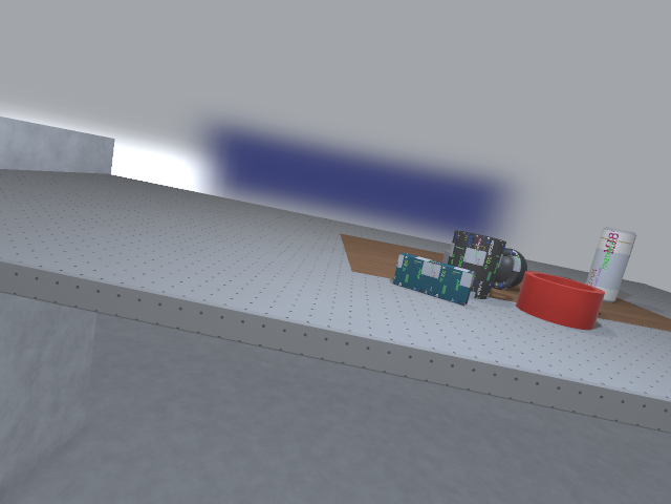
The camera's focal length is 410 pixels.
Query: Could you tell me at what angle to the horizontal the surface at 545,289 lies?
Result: 90°
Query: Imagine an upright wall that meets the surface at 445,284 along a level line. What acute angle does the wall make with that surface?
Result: 0°
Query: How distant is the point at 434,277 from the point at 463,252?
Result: 6.9 cm
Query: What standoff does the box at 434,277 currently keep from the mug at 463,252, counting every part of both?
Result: 3.8 cm
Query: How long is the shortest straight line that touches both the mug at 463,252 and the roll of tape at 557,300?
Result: 0.6 cm
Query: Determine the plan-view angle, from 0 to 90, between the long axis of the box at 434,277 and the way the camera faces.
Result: 64°
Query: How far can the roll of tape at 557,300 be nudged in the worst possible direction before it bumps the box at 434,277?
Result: 8.4 cm
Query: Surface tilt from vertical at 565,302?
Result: 0°
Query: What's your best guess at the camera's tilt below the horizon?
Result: 10°
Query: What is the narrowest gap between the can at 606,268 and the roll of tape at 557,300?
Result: 22.8 cm
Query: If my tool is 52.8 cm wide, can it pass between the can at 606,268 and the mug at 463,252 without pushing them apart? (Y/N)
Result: N
